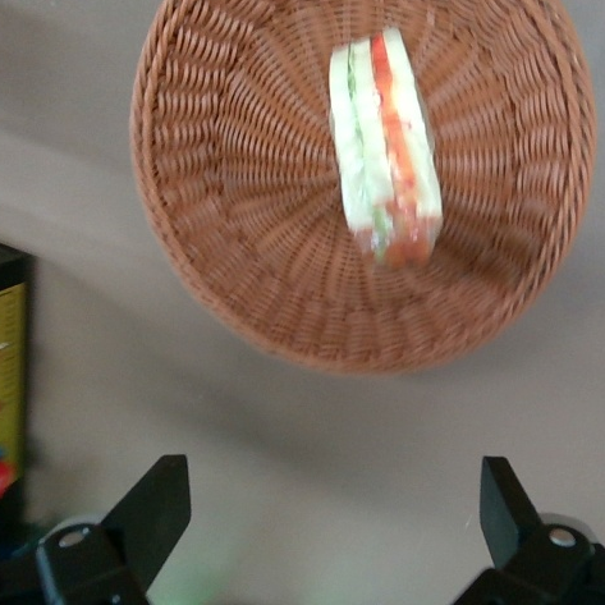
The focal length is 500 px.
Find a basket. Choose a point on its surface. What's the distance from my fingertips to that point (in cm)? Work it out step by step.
Where the fingertips would meet: at (338, 463), depth ≈ 16.3 cm
Basket: at (237, 166), depth ≈ 36.5 cm
Forward = object depth - fingertip depth = 36.5 - 16.3 = 20.2 cm
Right of the fingertips ≈ -9.0 cm
Down from the fingertips ≈ -15.4 cm
Distance = √(forward² + right² + down²) = √(20.2² + (-9.0)² + (-15.4)²) = 26.9 cm
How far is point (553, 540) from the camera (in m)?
0.10
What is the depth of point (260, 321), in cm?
36.7
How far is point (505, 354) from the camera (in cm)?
39.7
